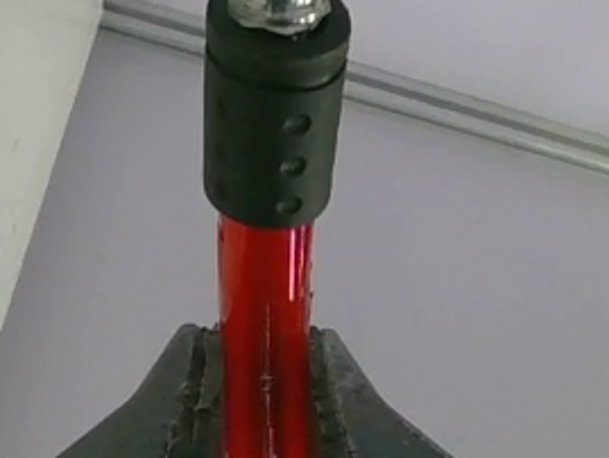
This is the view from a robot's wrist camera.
Question: Judge whether point (429, 105) lies more than 69 in away from the camera. (yes/no)
Answer: No.

Question: Let me know the depth of point (349, 141). Measure in inches.
Answer: 32.3 in.

Question: Does point (472, 39) appear deeper in the image than point (288, 35)? (yes/no)
Answer: Yes.

Question: Checking: how far is point (347, 275) from my camera right now, in inches?
Answer: 30.7 in.

Question: For the log: distance between point (12, 21) and point (347, 275), in inches?
Answer: 16.2 in.

Question: From this vantage point, how far off is point (12, 21), in inches?
Answer: 17.5 in.

Question: What's the distance to point (406, 159) from the camera position, in inches?
Answer: 32.6 in.

Question: In three-dimensional space, how far apart are point (288, 35) and point (406, 159), in inches?
Answer: 29.3 in.

